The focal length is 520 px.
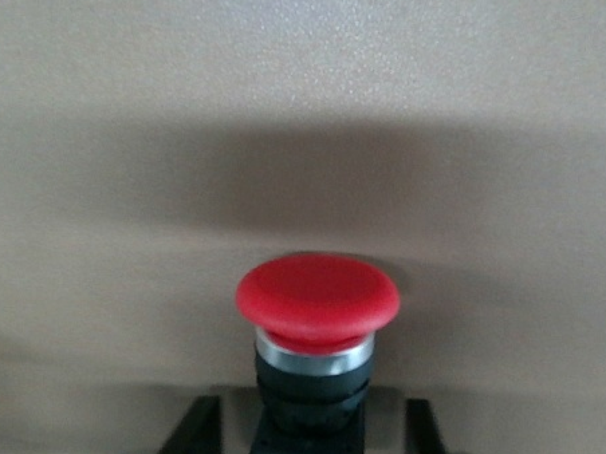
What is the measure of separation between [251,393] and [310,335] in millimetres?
57

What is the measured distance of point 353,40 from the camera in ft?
0.439

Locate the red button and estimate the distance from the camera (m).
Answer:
(317, 301), 0.120 m

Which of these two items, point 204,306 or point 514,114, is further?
point 204,306

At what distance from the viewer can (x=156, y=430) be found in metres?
0.168

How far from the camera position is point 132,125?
14.5cm

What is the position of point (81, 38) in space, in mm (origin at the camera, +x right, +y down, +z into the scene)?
(-58, -49, 141)

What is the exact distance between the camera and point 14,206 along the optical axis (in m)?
0.154

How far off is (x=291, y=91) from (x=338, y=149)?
0.064 ft

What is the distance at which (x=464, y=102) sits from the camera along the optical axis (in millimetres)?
134

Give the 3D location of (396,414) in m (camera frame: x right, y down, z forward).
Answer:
(0.029, 0.058, 0.158)

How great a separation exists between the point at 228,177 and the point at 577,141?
0.312ft

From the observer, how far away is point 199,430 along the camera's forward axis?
13.9cm

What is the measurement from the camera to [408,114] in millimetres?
136

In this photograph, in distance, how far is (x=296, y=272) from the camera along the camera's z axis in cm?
13.3

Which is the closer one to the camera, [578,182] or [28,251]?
[578,182]

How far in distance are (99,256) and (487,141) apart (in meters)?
0.114
